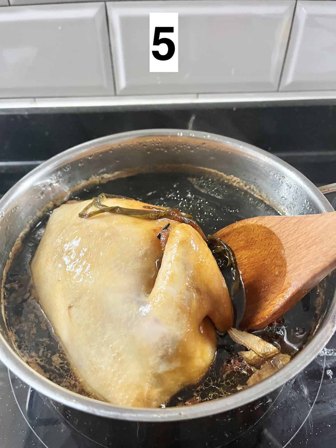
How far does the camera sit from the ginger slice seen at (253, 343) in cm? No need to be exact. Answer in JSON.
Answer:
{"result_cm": 39}
